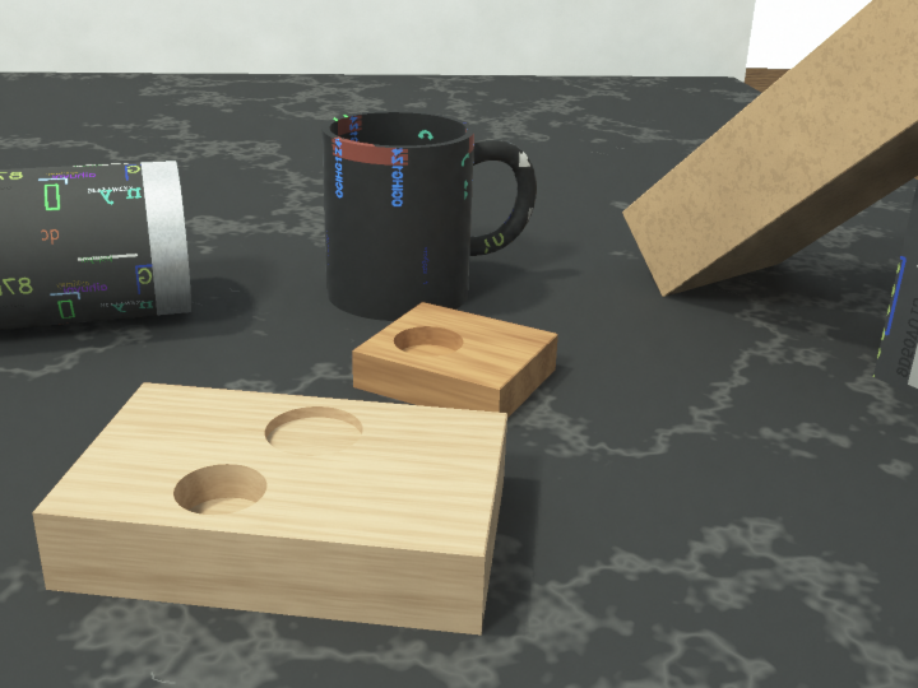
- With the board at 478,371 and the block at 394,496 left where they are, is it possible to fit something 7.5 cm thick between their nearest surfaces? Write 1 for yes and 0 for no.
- 0
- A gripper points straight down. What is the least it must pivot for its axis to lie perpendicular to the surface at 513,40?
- 90°
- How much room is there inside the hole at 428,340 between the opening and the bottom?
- 0.9 cm
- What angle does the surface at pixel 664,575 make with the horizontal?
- 0°
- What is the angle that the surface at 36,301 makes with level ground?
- 69°
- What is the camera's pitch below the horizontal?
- 25°
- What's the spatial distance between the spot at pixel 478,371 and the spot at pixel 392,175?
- 10.5 cm
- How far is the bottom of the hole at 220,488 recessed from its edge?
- 1.2 cm
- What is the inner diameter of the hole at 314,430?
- 3.2 cm
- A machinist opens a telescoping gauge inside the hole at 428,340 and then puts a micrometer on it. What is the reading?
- 2.9 cm
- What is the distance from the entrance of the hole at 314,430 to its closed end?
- 0.4 cm
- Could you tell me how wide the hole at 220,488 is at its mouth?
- 2.7 cm
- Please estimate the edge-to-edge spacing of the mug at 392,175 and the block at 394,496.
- 12.6 cm
